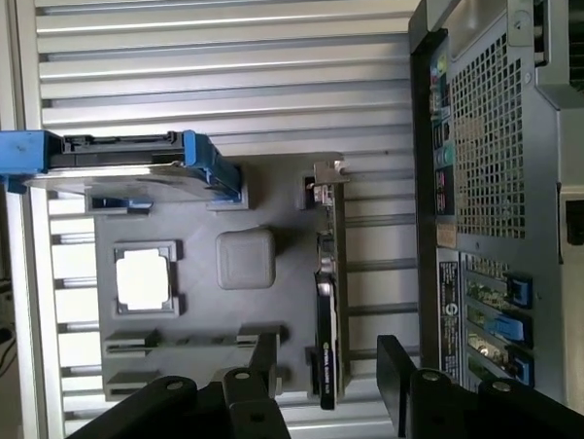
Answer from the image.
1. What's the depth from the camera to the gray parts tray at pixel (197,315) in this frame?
13.0 in.
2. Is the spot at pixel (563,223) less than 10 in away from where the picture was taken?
Yep.
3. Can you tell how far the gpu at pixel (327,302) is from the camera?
10.1 in.
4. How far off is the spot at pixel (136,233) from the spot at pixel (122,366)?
4.6 in.
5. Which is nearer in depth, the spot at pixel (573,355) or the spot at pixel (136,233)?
The spot at pixel (573,355).
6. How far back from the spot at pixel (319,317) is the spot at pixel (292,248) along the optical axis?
2.9 in.
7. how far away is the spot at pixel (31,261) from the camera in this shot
13.5 in.
